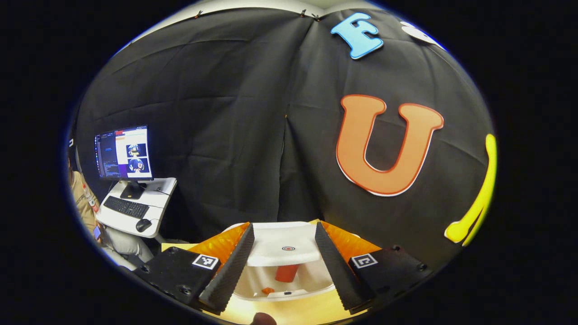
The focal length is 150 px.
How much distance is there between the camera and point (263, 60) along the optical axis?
45.3cm

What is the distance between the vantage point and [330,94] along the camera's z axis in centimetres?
43.2

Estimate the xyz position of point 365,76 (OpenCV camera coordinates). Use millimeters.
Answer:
(238, -317, 311)

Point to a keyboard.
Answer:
[126,207]

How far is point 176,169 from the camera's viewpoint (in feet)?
2.095

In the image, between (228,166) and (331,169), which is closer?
(331,169)

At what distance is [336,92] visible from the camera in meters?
0.417

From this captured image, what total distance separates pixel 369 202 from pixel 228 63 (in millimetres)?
799

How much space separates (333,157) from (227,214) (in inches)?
28.02

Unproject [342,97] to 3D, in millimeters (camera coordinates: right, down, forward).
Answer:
(180, -260, 403)

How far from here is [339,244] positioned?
0.326 feet

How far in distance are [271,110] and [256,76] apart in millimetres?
194

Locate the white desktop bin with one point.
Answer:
(289,295)

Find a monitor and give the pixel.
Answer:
(123, 153)

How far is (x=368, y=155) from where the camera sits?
14.18 inches

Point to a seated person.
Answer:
(83, 203)

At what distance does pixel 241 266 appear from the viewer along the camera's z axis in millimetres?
87

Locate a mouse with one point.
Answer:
(143,225)

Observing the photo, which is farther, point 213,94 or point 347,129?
point 213,94

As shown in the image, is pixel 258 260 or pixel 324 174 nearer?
pixel 258 260

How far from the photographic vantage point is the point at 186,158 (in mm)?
621

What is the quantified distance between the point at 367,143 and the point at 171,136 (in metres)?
0.840

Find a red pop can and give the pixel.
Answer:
(286, 273)
